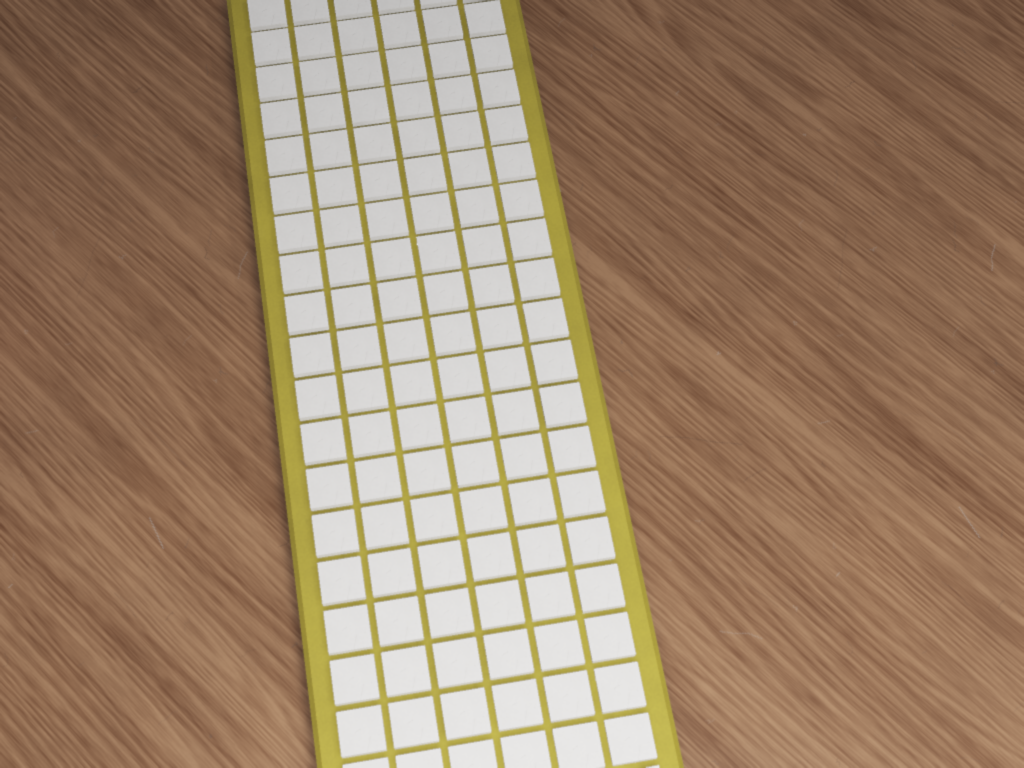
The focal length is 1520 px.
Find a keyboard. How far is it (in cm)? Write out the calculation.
Position in the image: (439, 398)
Endpoints: (274, 405), (597, 367)
Span in pixels = sqrt((597 - 274)**2 + (405 - 367)**2) = 325 px
Physical span ~ 12.9 cm
Distance from the camera = focal length * physical span / span in pixels = 1520 * 12.9 / 325 = 60.3 cm
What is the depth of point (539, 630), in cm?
56.3
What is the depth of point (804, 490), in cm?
60.5
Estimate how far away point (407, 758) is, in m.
0.544
